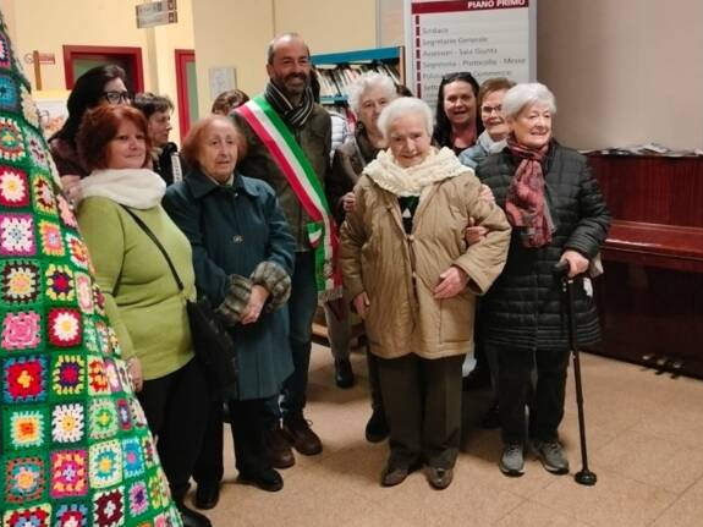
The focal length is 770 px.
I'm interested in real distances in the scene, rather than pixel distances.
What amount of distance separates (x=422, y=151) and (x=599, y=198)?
0.61 meters

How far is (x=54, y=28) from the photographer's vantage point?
25.4ft

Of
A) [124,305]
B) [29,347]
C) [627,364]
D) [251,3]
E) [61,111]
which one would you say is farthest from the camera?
[251,3]

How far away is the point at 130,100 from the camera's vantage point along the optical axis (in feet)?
7.73

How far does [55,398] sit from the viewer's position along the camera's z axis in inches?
45.2

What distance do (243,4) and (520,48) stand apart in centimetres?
301

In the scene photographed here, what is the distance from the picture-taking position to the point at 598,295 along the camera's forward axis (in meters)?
3.99

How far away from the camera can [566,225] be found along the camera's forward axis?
8.36ft

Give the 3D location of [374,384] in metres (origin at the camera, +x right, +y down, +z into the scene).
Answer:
(0.09, 0.47, 3.01)

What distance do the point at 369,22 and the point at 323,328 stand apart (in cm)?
226

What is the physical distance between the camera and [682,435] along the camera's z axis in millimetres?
3002

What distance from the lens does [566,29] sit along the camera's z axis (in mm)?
4329

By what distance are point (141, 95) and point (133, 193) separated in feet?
3.68

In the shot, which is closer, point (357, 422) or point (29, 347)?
point (29, 347)

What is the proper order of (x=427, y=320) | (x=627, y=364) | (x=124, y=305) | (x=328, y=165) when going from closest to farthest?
1. (x=124, y=305)
2. (x=427, y=320)
3. (x=328, y=165)
4. (x=627, y=364)

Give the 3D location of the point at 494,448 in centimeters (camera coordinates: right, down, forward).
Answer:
(55, 71, 294)

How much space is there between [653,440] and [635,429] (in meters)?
0.12

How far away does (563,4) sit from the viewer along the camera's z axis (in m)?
4.32

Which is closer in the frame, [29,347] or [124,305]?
[29,347]

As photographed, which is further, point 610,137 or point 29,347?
point 610,137

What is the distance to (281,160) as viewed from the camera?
9.08 ft

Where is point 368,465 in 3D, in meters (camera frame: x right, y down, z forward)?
(0.06, 0.75, 2.85)

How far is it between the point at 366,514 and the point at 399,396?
0.40 meters
